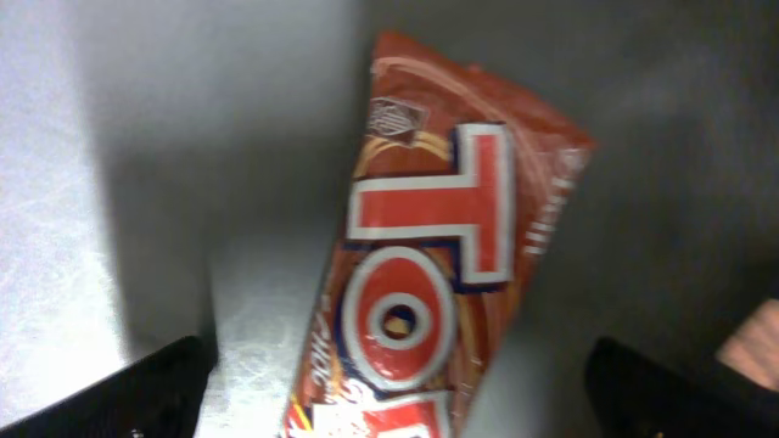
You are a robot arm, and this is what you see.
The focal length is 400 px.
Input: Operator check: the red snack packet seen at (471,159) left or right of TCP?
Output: right
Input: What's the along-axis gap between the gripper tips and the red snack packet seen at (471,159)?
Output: 0.5 centimeters
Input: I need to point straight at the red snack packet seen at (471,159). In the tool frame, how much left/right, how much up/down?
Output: right 1.7 centimeters, up 4.8 centimeters
